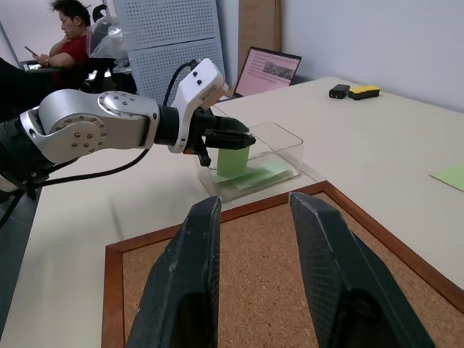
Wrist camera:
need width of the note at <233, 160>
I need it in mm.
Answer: 44 mm
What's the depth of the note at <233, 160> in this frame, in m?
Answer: 0.403 m
